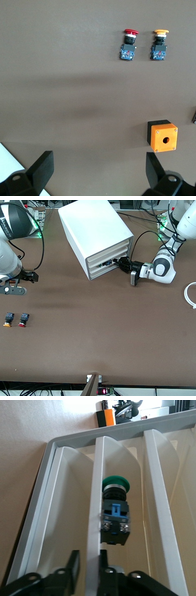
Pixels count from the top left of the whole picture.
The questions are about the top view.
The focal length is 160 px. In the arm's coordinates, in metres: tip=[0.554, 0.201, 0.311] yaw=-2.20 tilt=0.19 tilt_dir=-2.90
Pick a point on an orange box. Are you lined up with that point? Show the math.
Orange box: at (163, 136)
Going straight down, the gripper lands at: (90, 93)
Gap right in the image: about 0.212 m
Gap up in the image: about -0.131 m
Image right, in the arm's axes = (cos(yaw), sin(yaw)) = (cos(-2.20), sin(-2.20)) = (-0.589, -0.808)
Image up, in the arm's axes = (-sin(yaw), cos(yaw)) = (0.808, -0.589)
Move = gap right * image right + gap up * image up = 0.212 * (-0.589, -0.808) + (-0.131) * (0.808, -0.589) = (-0.231, -0.094) m
Goal = tip + move = (0.554, 0.201) + (-0.231, -0.094) = (0.323, 0.107) m
Distance to move = sqrt((-0.231)^2 + (-0.094)^2) = 0.249 m
Lined up (within 0.02 m)? 0.249 >= 0.02, so no
